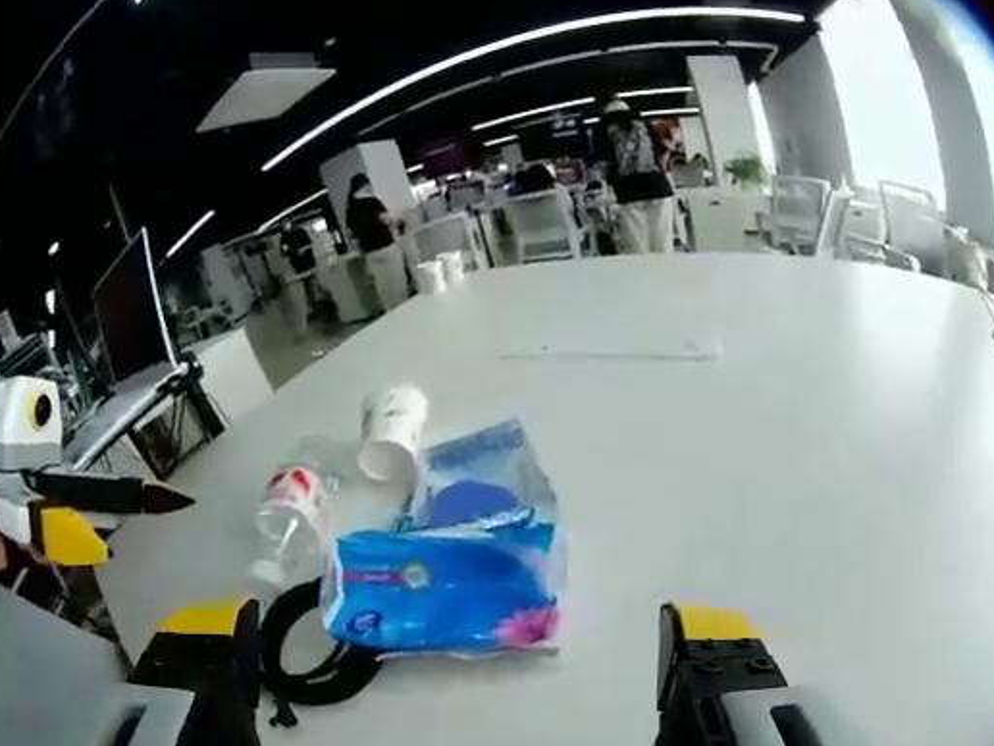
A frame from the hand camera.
How far does the white paper cup seen at <397, 411> extend at its longest? Use a full sentence. -> Measured end to end, the white paper cup seen at <397, 411> is approximately 3.7 inches.
Ignore everything else; how wide is the white paper cup seen at <397, 411>? Use a full sentence. -> The physical width of the white paper cup seen at <397, 411> comes out to 2.2 inches.
Is the monitor seen at <135, 336> nearer to the camera than the white paper cup seen at <397, 411>, or the other way round? Use a full sentence. -> In this photo, of the white paper cup seen at <397, 411> and the monitor seen at <135, 336>, the one closer to the camera is the white paper cup.
